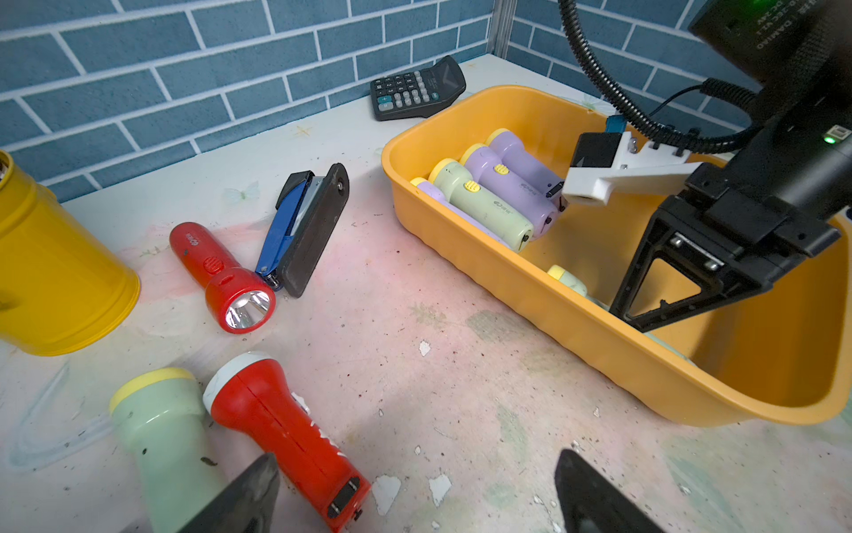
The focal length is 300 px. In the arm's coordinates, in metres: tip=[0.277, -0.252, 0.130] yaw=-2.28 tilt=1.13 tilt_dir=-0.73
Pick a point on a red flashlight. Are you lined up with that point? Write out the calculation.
Red flashlight: at (285, 429)
Where the gripper would land if lowered vertically: (409, 495)
Offset right in the picture ≈ -0.077 m
Offset up in the picture ≈ 0.029 m
Picture right, in the arm's axes = (cos(yaw), sin(yaw)) = (cos(-2.28), sin(-2.28)) = (-0.651, -0.759)
Picture up, in the arm's axes = (-sin(yaw), cos(yaw)) = (0.759, -0.651)
Move = offset right * picture right + offset up * picture up = -0.077 * (-0.651, -0.759) + 0.029 * (0.759, -0.651) = (0.072, 0.040) m
Goal = tip + move = (0.277, -0.252) + (0.072, 0.040) = (0.349, -0.212) m
Distance to move = sqrt(0.072^2 + 0.040^2) = 0.082 m
Lined up (within 0.02 m)? 0.082 >= 0.02, so no
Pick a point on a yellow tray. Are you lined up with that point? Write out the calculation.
Yellow tray: at (530, 300)
Where the gripper would land if lowered vertically: (409, 495)
Offset right in the picture ≈ 0.092 m
Offset up in the picture ≈ 0.115 m
Picture right, in the arm's axes = (cos(yaw), sin(yaw)) = (cos(-2.28), sin(-2.28)) = (-0.651, -0.759)
Picture up, in the arm's axes = (-sin(yaw), cos(yaw)) = (0.759, -0.651)
Move = offset right * picture right + offset up * picture up = 0.092 * (-0.651, -0.759) + 0.115 * (0.759, -0.651) = (0.027, -0.145) m
Goal = tip + move = (0.277, -0.252) + (0.027, -0.145) = (0.304, -0.397) m
Distance to move = sqrt(0.027^2 + (-0.145)^2) = 0.147 m
Lined up (within 0.02 m)? 0.147 >= 0.02, so no
